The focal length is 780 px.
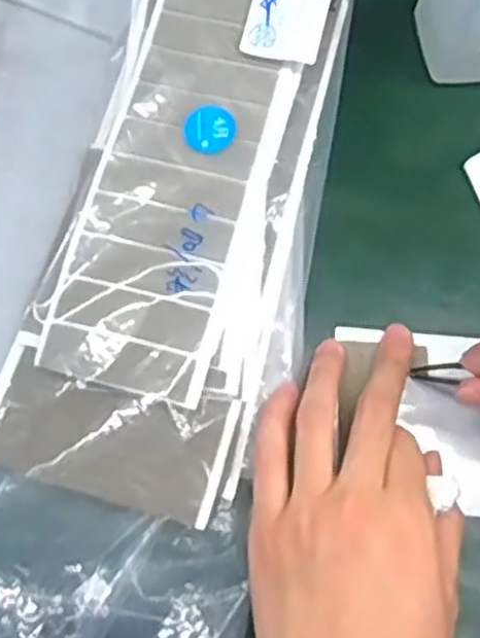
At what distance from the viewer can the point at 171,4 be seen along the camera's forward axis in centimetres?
39.6

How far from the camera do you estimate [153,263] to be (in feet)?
1.17

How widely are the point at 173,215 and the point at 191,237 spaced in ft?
0.05

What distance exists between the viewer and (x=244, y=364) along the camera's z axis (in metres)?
0.36

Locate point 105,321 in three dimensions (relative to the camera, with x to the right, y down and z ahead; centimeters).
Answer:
(-6.1, 0.1, 35.6)

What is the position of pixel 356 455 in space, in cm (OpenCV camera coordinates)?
(4.7, 5.4, 32.8)

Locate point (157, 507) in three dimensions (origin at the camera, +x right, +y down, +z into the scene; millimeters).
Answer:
(-34, 76, 334)

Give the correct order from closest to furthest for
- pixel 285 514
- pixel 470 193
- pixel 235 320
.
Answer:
pixel 285 514, pixel 235 320, pixel 470 193

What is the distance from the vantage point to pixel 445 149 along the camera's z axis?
16.04 inches

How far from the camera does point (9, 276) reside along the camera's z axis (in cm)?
37.8

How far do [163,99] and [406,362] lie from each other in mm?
174

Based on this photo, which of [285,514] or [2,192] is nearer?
[285,514]

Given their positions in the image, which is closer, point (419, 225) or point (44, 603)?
point (44, 603)

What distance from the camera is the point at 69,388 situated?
351mm

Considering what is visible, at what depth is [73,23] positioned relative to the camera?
1.355ft

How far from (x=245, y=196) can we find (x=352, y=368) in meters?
0.10

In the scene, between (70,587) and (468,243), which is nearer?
(70,587)

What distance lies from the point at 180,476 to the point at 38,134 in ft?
0.63

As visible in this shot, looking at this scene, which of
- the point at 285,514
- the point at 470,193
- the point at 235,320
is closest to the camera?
the point at 285,514

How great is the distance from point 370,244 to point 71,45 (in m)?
0.20

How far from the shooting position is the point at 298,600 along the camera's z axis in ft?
1.02

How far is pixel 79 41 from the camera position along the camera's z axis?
411 mm
